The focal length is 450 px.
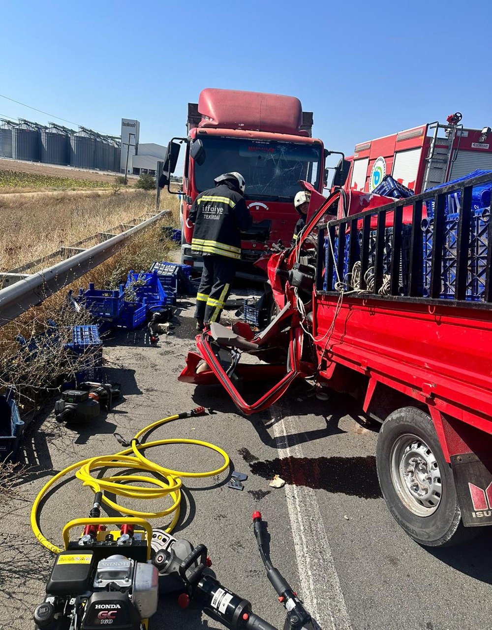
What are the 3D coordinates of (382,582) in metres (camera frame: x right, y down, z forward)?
(0.74, 1.45, 2.42)

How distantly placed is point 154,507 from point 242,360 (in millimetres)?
3121

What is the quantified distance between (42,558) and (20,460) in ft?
3.40

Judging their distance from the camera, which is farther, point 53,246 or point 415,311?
point 53,246

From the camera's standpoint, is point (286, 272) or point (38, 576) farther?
point (286, 272)

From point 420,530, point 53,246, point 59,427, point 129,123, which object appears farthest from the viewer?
point 129,123

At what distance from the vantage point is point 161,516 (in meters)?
2.71

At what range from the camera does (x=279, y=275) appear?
5.15 m

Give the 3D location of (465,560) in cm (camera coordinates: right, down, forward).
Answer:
(129, 144, 263)

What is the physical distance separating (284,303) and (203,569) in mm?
3249

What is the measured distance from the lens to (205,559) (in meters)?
2.35

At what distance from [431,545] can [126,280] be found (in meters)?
7.03

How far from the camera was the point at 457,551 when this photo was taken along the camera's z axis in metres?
2.69

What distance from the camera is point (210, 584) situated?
7.20 ft

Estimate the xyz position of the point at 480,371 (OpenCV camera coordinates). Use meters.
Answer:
(1.18, 0.28, 2.26)

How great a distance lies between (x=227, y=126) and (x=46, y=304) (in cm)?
527

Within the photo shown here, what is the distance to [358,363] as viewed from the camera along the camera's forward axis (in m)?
3.38

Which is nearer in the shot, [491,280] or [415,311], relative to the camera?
[491,280]

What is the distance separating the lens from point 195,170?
855 cm

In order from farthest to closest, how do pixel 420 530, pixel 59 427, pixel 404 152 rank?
pixel 404 152
pixel 59 427
pixel 420 530

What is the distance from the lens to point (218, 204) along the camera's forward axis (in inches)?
239

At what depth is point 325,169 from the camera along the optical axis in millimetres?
8766

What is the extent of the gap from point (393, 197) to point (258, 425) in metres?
2.61
